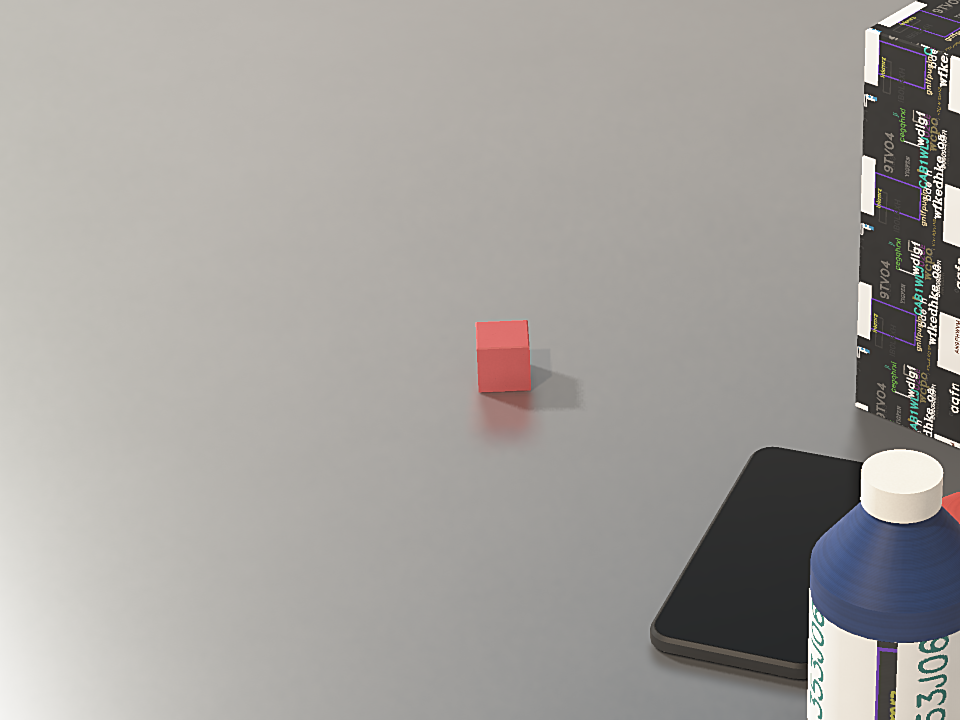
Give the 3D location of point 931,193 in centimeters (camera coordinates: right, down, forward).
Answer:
(19.5, -7.2, 139.5)

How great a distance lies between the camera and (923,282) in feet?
4.66

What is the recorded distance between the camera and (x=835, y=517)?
1390 mm

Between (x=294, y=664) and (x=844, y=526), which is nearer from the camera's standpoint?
(x=844, y=526)

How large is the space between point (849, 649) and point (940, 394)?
26.5 centimetres

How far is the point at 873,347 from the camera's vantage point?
4.780ft

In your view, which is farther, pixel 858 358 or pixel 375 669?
pixel 858 358

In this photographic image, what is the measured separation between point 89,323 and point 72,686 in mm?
294

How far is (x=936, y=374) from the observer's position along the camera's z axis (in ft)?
4.72

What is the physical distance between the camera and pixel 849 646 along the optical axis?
1202 millimetres

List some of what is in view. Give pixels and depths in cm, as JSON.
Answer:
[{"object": "block", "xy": [503, 356], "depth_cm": 149.3}]

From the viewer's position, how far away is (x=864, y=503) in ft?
3.92

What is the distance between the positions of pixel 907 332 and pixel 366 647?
0.953 feet

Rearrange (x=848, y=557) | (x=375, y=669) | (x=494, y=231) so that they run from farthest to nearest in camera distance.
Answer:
(x=494, y=231)
(x=375, y=669)
(x=848, y=557)

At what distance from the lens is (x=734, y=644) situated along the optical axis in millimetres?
1315

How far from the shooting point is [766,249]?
1610mm

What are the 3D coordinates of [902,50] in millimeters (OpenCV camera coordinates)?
(180, -132, 1373)

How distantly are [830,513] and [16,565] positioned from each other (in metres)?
0.35
